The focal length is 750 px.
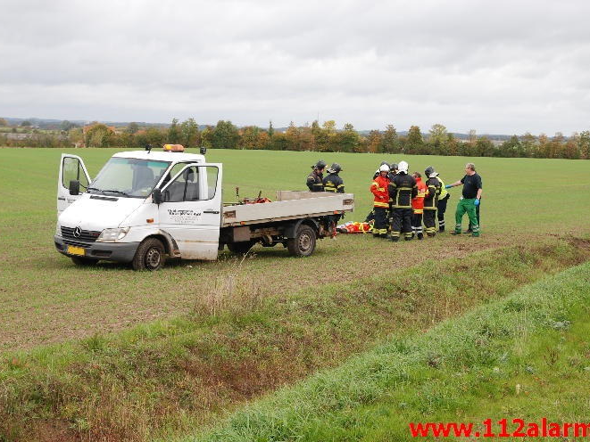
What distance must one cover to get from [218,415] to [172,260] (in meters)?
8.09

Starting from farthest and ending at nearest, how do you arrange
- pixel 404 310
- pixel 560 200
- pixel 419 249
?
1. pixel 560 200
2. pixel 419 249
3. pixel 404 310

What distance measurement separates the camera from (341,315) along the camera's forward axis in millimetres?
11414

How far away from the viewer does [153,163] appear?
15.1 meters

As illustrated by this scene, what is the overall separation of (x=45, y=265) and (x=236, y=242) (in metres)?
3.89

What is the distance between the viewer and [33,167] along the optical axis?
190ft

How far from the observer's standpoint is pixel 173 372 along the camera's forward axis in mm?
8675

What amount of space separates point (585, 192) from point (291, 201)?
120 ft

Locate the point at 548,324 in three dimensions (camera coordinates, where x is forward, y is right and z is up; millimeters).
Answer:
(9949, 3362, -1379)

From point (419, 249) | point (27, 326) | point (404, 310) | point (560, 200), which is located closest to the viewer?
point (27, 326)

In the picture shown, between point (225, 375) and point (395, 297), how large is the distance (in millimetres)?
4665

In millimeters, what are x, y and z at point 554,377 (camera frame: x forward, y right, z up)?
(7829, 2711, -1635)

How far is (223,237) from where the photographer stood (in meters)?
15.7

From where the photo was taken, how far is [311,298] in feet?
38.0

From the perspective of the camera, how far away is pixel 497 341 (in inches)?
356

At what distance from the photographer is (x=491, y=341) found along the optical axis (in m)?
9.10

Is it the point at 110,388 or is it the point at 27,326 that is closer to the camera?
the point at 110,388

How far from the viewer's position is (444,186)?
21213 mm

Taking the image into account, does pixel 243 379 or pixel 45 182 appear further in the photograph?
pixel 45 182

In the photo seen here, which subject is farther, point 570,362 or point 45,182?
point 45,182

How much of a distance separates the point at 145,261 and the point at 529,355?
26.2 feet

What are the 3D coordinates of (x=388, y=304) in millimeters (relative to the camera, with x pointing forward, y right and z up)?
(12528, 1561, -1390)

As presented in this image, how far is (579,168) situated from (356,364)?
75837 mm
